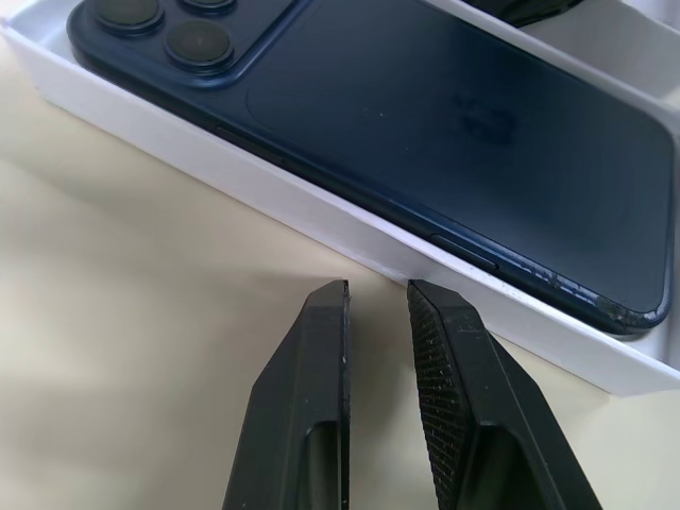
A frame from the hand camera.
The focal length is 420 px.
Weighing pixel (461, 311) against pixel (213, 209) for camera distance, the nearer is pixel (461, 311).
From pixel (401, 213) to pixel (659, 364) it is 6.3 cm.
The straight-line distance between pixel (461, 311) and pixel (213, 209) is 6.6 cm.
